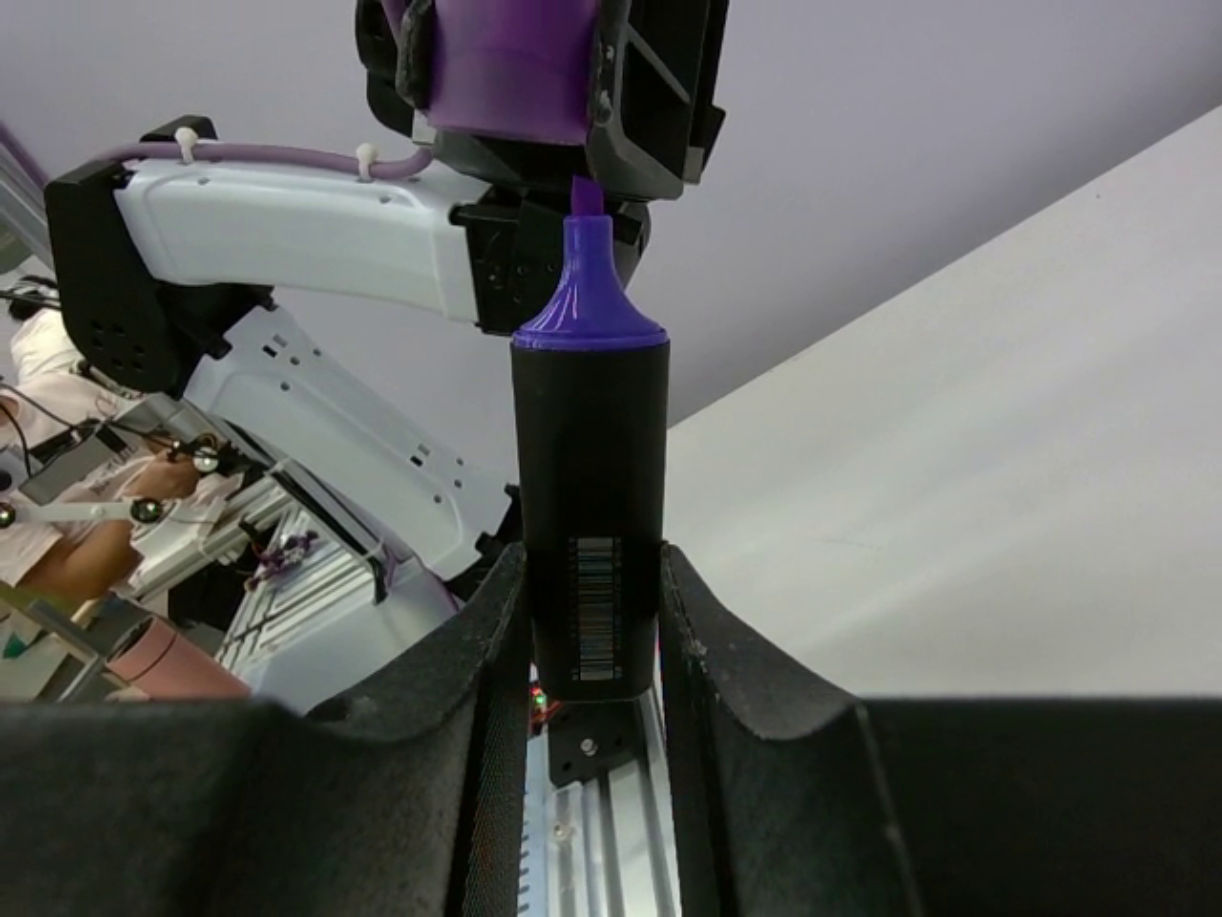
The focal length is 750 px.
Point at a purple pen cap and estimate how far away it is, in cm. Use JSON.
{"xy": [592, 314], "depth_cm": 12.5}
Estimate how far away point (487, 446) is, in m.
0.827
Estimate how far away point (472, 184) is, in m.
0.321
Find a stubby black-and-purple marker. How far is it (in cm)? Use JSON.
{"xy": [592, 362], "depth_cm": 12.6}
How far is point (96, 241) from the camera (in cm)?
36.0
